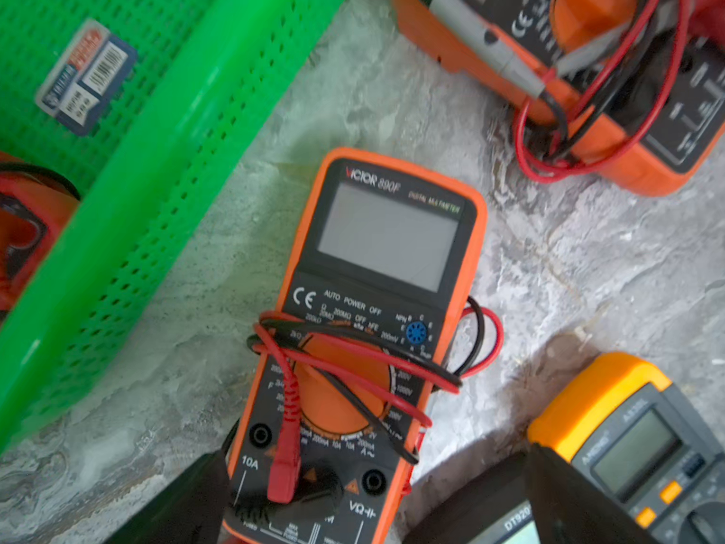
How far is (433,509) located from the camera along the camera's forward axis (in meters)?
0.172

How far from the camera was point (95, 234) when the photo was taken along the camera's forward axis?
0.302 feet

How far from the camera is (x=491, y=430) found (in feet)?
0.565

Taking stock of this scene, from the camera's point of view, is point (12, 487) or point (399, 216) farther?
point (12, 487)

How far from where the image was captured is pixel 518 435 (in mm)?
172

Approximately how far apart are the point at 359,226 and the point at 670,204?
7.23 inches

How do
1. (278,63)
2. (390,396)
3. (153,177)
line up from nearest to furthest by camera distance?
(153,177) → (390,396) → (278,63)

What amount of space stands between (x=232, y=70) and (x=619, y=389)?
197 millimetres

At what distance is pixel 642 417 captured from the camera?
14.1 cm

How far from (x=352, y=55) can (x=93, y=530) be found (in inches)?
10.92

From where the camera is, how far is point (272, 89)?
160mm

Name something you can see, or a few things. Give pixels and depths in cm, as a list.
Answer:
- yellow-cased multimeter (639,449): 14.0 cm

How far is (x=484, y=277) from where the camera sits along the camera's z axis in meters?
0.176

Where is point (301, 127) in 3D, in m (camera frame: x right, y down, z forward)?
(-0.033, -0.074, 0.181)

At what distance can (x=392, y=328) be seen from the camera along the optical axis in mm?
130

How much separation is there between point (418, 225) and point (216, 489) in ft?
0.352

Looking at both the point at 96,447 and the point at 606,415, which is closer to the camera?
the point at 606,415

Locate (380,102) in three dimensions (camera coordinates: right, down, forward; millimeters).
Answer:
(10, -88, 180)
